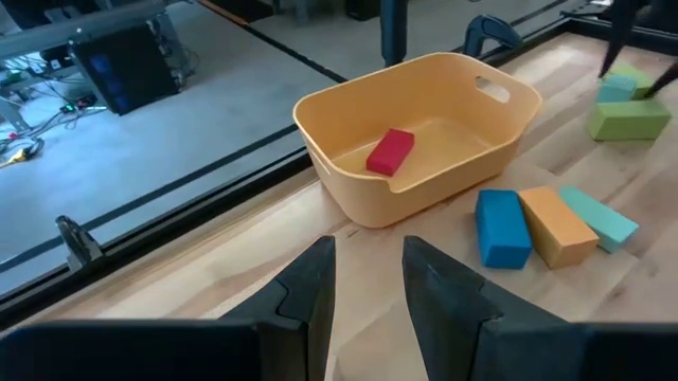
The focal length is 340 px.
To slide the blue block located at (504, 242) toward the green block located at (622, 121), which way do I push it, right or left, from the camera's view?
right

Annotating this image, I draw a line starting at the gripper and ending at the blue block located at (504, 242). Does it head right or left?
right

If x were measured leftward from the right edge, which of the green block located at (622, 121) and the image centre would have the higher x, the centre or the object?
the centre

Were the orange block located at (564, 238) and the red block located at (387, 157) swapped, would the camera then see the red block located at (387, 157) to the right or left of the orange block located at (564, 238)?
right

Would telling the robot to swing its gripper rightward in the camera frame send it away from it or toward it, with respect to the orange block located at (564, 238)?
toward it

